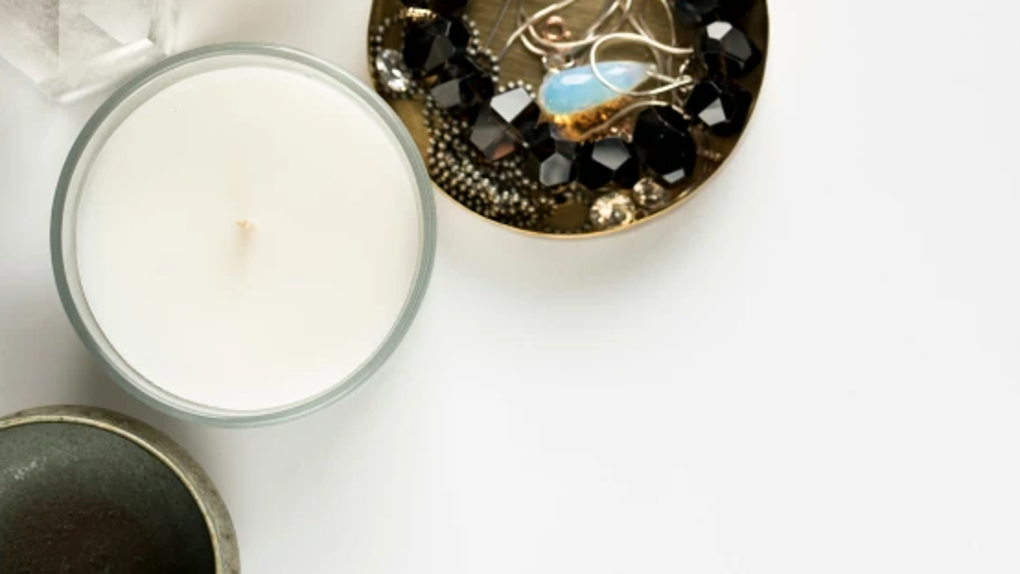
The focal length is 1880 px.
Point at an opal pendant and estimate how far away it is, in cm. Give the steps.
Location: (590, 94)
Endpoints: (544, 111), (649, 68)
Span in the image = sqrt((649 - 544)^2 + (111 - 68)^2) = 113 px
Physical span: about 2.5 cm
Depth = focal length * physical span / span in the image = 1880 * 2.5 / 113 = 41.6 cm
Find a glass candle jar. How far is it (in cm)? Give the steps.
Location: (243, 236)
Endpoints: (92, 350), (394, 114)
Span in the image = sqrt((394 - 92)^2 + (350 - 114)^2) = 383 px
Physical span: about 7.7 cm
Depth = focal length * physical span / span in the image = 1880 * 7.7 / 383 = 37.8 cm
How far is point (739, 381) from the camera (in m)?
0.430
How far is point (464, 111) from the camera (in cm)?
41.3
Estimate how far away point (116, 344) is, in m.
0.376
